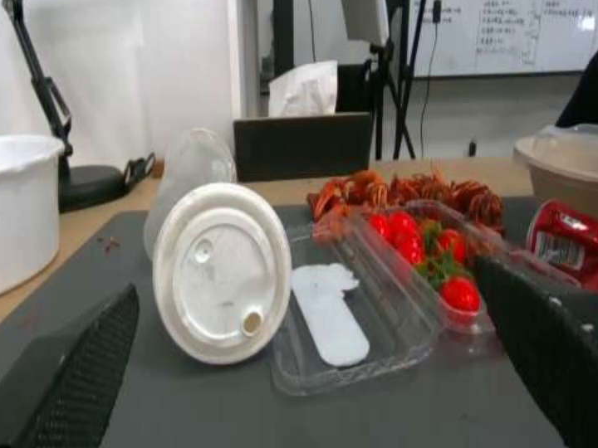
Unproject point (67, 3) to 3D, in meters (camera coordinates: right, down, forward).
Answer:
(-0.396, -0.283, 0.668)

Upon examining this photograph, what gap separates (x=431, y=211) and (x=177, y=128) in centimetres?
47.2

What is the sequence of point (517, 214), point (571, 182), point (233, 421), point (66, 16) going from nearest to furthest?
point (233, 421) → point (571, 182) → point (517, 214) → point (66, 16)

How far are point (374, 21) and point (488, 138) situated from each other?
1.948m

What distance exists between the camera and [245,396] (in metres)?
0.248

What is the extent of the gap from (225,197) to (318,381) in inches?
4.11

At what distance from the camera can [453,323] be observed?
0.866 feet

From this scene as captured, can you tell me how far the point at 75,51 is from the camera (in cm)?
68.5

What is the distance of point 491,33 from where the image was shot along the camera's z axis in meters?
2.465

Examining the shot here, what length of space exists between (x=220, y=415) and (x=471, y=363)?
166 millimetres

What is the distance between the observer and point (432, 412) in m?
0.236

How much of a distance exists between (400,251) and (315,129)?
1.117ft

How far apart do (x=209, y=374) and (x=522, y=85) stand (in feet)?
10.070

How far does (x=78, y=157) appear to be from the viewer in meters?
0.729

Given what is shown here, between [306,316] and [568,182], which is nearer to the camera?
[306,316]

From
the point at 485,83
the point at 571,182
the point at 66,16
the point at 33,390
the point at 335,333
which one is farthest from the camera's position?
the point at 485,83

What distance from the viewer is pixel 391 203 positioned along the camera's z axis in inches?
18.54

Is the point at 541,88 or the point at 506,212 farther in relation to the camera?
the point at 541,88

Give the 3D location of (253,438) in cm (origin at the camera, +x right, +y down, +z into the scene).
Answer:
(-2.5, 9.0, 22.0)

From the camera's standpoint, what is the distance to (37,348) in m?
0.080

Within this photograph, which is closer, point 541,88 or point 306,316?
point 306,316

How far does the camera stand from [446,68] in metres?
2.513

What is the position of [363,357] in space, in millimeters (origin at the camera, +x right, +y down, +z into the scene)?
(43, 68, 274)
